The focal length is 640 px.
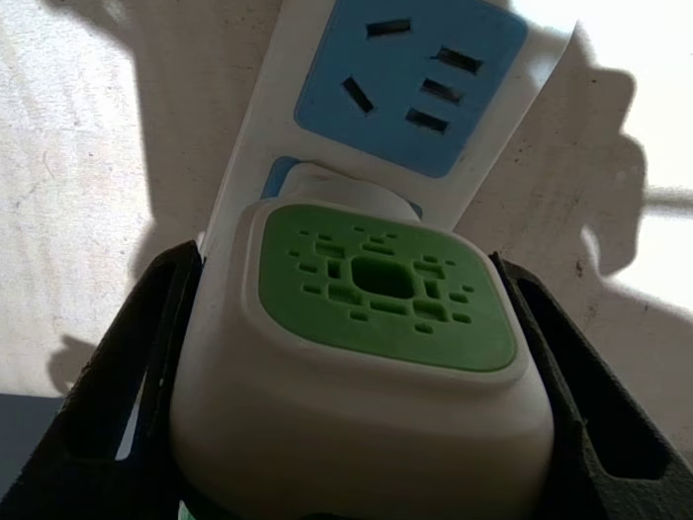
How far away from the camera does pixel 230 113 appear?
162 millimetres

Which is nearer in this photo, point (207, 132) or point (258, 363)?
point (258, 363)

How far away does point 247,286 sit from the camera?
8.2cm

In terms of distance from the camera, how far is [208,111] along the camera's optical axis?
0.530 feet

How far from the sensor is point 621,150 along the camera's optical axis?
0.159 meters

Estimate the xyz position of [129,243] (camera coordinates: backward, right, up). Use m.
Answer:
(-0.190, -0.066, 0.005)

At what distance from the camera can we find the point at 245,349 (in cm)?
7.5

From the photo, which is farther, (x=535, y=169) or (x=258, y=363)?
(x=535, y=169)

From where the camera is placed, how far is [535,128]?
0.159 meters

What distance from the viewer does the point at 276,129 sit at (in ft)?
0.424

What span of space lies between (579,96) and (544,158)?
17 millimetres

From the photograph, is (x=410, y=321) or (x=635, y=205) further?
(x=635, y=205)

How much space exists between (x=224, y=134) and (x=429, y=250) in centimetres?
8.6

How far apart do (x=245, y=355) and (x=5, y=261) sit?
159mm

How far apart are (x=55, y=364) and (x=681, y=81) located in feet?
0.695

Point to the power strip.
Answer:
(408, 67)

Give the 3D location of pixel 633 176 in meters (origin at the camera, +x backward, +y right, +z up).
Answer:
(-0.162, 0.069, 0.020)

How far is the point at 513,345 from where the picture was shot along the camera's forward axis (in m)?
0.085
